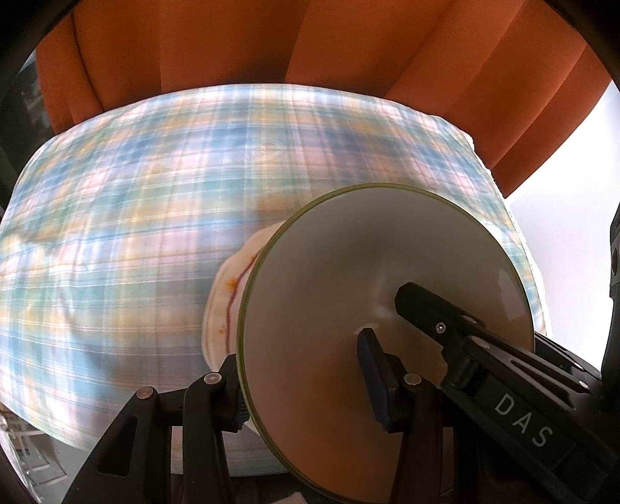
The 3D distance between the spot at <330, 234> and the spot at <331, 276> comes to 21 millimetres.
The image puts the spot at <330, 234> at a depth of 100 millimetres.
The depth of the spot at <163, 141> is 268 millimetres.
